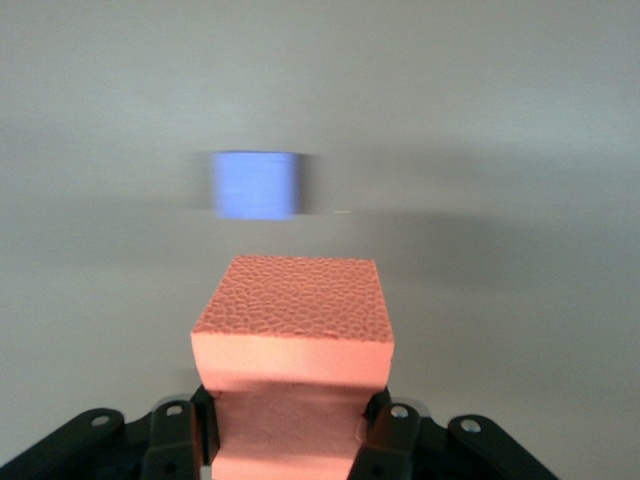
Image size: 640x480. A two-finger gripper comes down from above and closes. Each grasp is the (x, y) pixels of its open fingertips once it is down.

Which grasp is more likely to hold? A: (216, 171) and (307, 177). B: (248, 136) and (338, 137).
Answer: A

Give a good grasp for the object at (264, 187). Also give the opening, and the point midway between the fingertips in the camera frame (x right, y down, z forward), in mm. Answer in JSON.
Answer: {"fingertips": [[218, 181], [306, 182]], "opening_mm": 83, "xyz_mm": [-57, -58, 362]}

